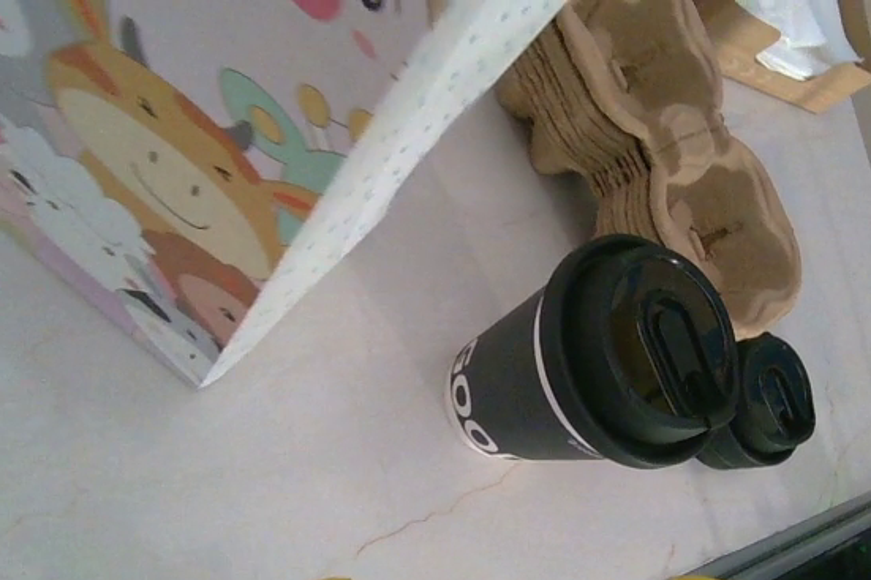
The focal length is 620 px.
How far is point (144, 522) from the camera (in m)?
0.227
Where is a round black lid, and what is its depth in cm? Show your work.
Location: (650, 343)
Edge pixels: (623, 250), (678, 441)
Span in the image = sqrt((678 - 623)^2 + (441 - 250)^2) = 199 px
Actual span: about 7.0 cm
Distance from the camera = focal length * actual span / span in the image = 620 * 7.0 / 199 = 21.8 cm
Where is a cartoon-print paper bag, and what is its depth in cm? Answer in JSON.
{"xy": [196, 154], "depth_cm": 12.2}
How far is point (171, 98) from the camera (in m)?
0.112
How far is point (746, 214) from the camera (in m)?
0.358
